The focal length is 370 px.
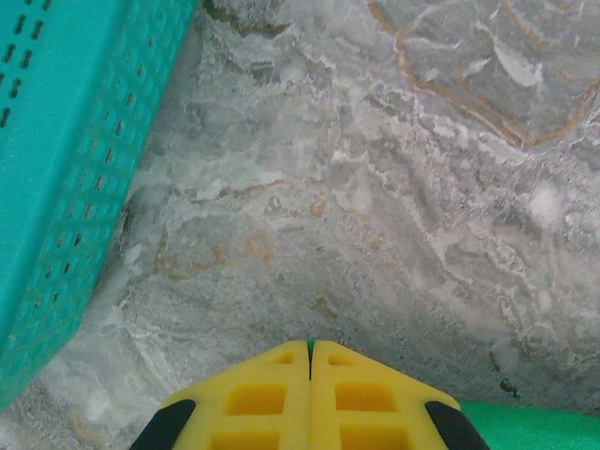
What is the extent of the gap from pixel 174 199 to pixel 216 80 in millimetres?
62

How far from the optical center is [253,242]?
0.18 metres

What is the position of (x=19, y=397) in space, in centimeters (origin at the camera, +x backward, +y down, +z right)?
(-17.6, 8.3, -13.8)

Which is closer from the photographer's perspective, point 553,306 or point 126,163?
point 126,163

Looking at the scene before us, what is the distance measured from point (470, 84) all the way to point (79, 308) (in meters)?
0.21

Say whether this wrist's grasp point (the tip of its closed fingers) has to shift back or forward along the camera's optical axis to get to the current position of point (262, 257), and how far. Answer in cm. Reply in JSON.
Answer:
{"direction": "forward", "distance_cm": 8.5}

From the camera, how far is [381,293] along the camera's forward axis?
0.579ft

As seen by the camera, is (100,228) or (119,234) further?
(119,234)

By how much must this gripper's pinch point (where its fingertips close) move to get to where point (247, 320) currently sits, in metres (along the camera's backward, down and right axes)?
(-0.084, 0.010, -0.028)

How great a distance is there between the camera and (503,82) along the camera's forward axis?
0.588ft

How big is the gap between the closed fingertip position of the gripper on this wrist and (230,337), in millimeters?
93

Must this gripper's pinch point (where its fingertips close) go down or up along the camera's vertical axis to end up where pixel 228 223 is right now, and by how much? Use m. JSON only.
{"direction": "up", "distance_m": 0.036}

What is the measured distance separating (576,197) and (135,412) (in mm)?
238

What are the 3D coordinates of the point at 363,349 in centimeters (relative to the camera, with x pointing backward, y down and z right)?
(-17.6, 5.9, 2.8)

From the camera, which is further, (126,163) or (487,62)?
(487,62)

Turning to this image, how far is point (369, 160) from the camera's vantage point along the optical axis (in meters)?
0.18

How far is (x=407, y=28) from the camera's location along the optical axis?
180 mm

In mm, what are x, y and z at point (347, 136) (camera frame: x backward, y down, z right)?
(-179, -43, 21)

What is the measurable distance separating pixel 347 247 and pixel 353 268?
0.41 inches

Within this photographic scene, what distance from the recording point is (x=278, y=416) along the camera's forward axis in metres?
0.06

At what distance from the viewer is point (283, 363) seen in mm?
80

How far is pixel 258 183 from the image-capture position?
178 millimetres

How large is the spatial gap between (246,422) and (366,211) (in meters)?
0.13

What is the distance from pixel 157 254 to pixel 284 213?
65mm

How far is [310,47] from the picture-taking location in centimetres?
18.0
